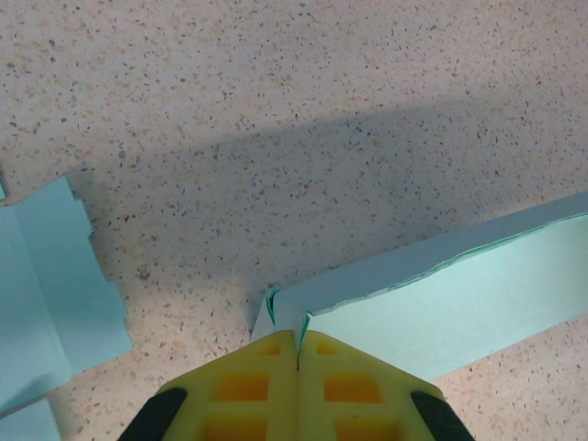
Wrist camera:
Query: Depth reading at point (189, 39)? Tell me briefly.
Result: The photo places point (189, 39) at a depth of 9.4 inches.
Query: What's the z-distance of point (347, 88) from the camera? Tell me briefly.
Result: Judging by eye, point (347, 88) is 10.1 inches from the camera.
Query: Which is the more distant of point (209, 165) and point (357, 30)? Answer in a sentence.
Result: Looking at point (209, 165) and point (357, 30), the one further back is point (357, 30).
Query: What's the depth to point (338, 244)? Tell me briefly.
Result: Point (338, 244) has a depth from the camera of 8.9 inches.
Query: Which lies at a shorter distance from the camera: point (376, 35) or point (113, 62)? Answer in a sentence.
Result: Looking at point (376, 35) and point (113, 62), what sits nearer the lens is point (113, 62).
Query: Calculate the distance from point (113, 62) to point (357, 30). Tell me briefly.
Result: The distance from point (113, 62) to point (357, 30) is 6.9 inches.
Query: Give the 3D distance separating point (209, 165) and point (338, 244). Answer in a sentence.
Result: The direct distance between point (209, 165) and point (338, 244) works out to 3.7 inches.
